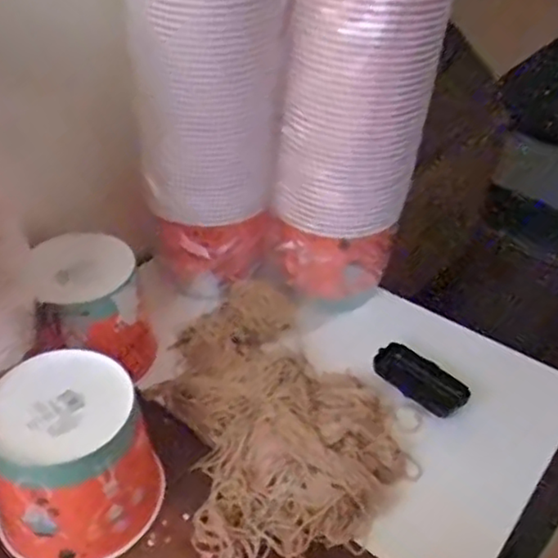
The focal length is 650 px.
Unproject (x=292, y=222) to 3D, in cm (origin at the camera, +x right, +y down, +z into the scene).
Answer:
(1.6, -6.7, 78.6)

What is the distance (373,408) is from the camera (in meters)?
0.698

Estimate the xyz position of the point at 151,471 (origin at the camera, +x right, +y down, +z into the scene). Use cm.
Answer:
(-12.5, 18.9, 63.4)

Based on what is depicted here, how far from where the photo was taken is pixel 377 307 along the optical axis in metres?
0.827

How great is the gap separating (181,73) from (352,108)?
18.5 cm

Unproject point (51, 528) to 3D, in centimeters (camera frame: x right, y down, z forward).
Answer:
(-19.7, 21.6, 55.6)

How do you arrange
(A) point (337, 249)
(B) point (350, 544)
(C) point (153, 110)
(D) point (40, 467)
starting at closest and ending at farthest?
(D) point (40, 467), (B) point (350, 544), (C) point (153, 110), (A) point (337, 249)

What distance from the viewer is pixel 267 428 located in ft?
2.115

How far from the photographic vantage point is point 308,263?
80.3 centimetres

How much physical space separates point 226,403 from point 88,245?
23.1cm

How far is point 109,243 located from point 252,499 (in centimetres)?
31.4

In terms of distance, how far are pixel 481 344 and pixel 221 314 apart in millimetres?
346

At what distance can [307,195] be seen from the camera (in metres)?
0.772

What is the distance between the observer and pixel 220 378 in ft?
2.244

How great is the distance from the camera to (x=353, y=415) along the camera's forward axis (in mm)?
670

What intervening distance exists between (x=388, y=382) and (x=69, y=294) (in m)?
0.383

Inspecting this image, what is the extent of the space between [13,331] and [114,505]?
0.179 m

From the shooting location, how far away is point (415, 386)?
0.793 meters

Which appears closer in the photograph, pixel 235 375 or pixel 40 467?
pixel 40 467

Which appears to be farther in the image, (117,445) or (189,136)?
(189,136)

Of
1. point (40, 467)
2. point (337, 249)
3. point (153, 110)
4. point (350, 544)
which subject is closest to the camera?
point (40, 467)

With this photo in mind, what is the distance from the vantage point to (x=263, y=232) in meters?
0.789
